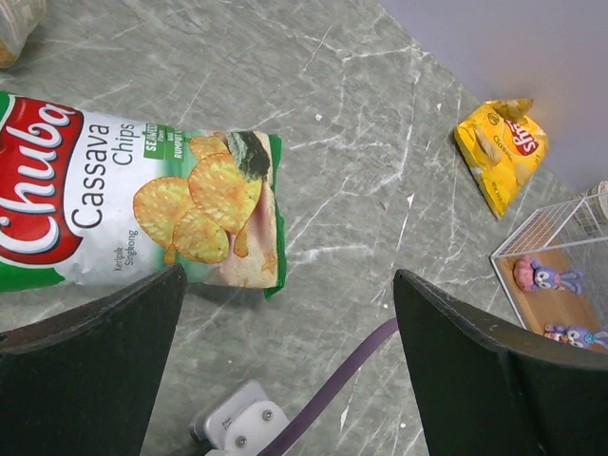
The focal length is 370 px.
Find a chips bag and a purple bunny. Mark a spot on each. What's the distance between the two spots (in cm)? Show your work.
Chips bag: pixel (503, 144), depth ≈ 64.0 cm
Purple bunny: pixel (577, 336), depth ≈ 56.9 cm
Offset across the image ≈ 32.2 cm
Depth offset = 64.0 - 56.9 = 7.1 cm
Straight-line distance = √(offset across the image² + depth offset²) = √(32.2² + 7.1²) = 33.0 cm
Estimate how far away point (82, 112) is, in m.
0.284
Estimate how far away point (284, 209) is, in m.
0.431
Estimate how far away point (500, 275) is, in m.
0.589
